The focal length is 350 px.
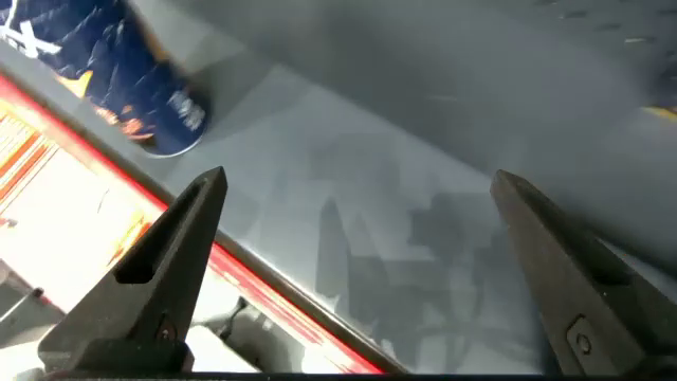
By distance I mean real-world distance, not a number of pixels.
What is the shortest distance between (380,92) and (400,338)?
18.8cm

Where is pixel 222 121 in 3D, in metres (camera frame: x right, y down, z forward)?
(-0.094, -0.056, 0.291)

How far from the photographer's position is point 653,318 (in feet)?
0.225

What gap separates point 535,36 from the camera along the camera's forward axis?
301 mm

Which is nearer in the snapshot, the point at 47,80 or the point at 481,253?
the point at 481,253

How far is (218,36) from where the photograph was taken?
1.060 ft

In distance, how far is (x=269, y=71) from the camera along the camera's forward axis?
0.306m

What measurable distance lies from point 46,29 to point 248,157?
5.51 inches

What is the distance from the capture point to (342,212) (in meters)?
0.255

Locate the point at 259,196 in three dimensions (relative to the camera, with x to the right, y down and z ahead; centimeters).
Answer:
(-5.7, 0.6, 26.4)

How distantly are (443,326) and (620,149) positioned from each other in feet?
0.618

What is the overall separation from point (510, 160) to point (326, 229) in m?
0.147

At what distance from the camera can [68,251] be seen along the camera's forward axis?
425 mm

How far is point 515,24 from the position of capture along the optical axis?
0.308 meters

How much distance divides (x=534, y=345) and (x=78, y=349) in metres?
0.239

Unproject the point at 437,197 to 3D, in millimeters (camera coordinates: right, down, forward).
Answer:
(74, 6, 253)

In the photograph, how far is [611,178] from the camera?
9.87 inches

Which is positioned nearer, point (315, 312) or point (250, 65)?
point (315, 312)

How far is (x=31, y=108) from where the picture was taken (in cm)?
30.2

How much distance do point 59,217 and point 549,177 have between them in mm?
550
